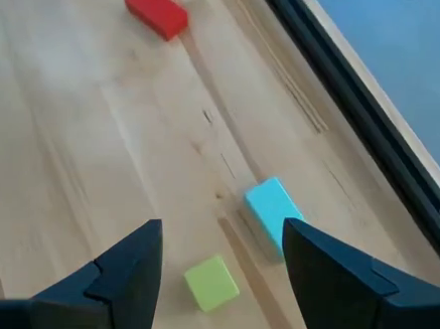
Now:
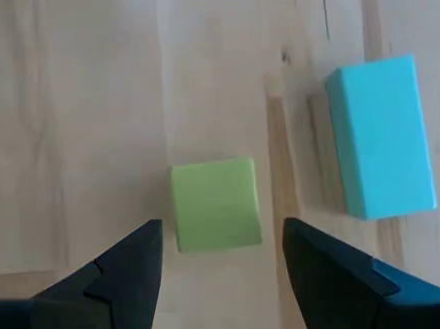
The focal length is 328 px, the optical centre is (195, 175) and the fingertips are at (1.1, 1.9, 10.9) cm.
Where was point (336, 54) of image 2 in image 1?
[242, 186]
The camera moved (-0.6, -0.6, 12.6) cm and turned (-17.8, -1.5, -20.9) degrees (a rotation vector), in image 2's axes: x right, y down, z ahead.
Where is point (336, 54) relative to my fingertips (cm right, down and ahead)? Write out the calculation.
Same point in image 1: (242, 186)
Lens distortion: small
Without the rotation = (242, 186) rotated by (17.8, 1.5, 20.9) degrees = (264, 103)
Disparity in x = 264 - 336 = -72 px
Pixels from centre = 264 - 195 = 69 px
Depth = (focal length * move right - pixels from centre * move ahead) / disparity = (328 * (-0.6) - 69 * 12.6) / (-72) = (-196.8 - 869.4) / (-72) = -1066.2 / (-72) = 14.8 cm
Right of the camera = (x - centre x) * depth / focal length = (336 - 195) * 14.8 / 328 = 6.4 cm
Down from the camera = (y - centre y) * depth / focal length = (54 - 175) * 14.8 / 328 = -5.5 cm
From the fingertips = (right, down, depth) - fingertips = (6.4, -5.5, 14.8) - (1.1, 1.9, 10.9) = (5.3, -7.4, 3.9) cm
Between the fingers? no
